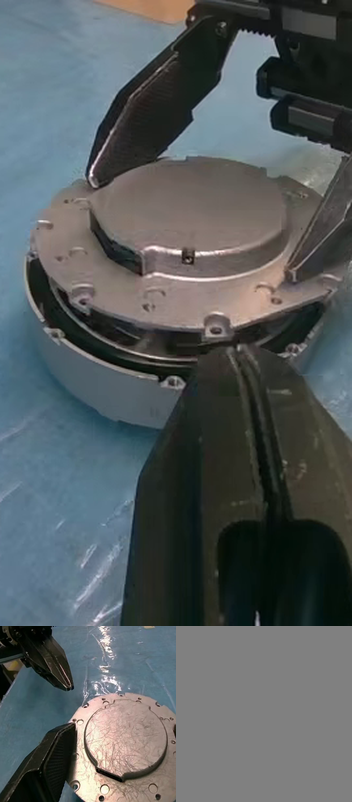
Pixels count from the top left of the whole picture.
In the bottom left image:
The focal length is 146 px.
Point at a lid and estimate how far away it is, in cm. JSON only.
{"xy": [126, 746], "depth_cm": 8.5}
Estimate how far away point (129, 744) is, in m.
0.086
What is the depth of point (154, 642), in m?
0.278
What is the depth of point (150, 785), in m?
0.074
